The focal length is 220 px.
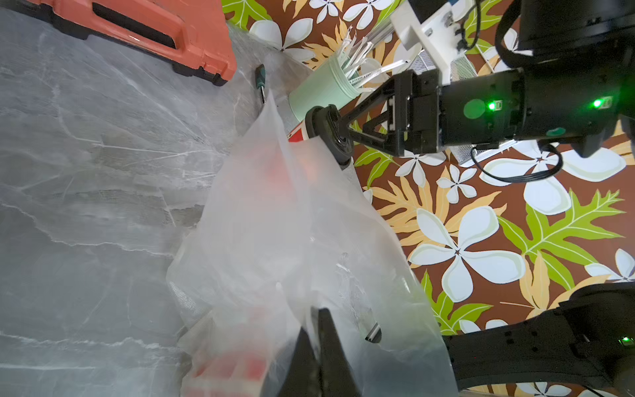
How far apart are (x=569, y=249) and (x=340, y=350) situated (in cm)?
70.1

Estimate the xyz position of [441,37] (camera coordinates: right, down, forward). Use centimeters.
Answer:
(11.9, -14.1, 21.1)

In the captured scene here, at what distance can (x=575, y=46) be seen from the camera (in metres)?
0.14

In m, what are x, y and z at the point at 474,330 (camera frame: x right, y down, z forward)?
(0.437, 0.347, 0.614)

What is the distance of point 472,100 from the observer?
186mm

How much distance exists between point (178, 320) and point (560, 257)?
753 millimetres

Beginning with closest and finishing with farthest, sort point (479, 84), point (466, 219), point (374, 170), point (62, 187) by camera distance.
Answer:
1. point (479, 84)
2. point (62, 187)
3. point (466, 219)
4. point (374, 170)

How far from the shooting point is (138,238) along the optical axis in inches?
9.84

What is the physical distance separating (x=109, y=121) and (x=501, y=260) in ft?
2.68

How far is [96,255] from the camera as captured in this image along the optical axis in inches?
8.70

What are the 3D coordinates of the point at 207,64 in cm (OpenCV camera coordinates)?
(-17.1, -19.7, 35.3)

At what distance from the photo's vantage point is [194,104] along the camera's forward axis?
1.176ft

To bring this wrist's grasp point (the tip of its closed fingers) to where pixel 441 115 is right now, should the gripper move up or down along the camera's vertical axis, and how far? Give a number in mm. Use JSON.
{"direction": "up", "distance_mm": 117}

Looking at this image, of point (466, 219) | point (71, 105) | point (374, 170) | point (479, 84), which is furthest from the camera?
point (374, 170)

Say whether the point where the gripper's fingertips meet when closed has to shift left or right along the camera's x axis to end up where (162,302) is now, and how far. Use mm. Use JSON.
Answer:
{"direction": "left", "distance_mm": 171}

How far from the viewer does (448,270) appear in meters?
0.64

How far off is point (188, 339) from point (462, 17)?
17.60 inches

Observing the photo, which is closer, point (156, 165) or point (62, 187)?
point (62, 187)

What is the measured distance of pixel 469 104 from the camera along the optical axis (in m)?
0.19

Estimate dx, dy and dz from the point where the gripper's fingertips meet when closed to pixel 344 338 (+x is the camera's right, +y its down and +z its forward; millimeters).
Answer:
(15, 19, 21)

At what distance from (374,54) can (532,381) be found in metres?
0.81

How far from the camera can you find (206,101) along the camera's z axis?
1.244 ft

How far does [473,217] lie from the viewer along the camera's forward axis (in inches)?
23.49

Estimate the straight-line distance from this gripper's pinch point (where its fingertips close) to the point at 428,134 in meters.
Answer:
0.17

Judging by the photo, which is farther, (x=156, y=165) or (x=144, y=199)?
(x=156, y=165)

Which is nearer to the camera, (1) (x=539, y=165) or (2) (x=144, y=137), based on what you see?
(2) (x=144, y=137)

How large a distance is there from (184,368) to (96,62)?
1.165 ft
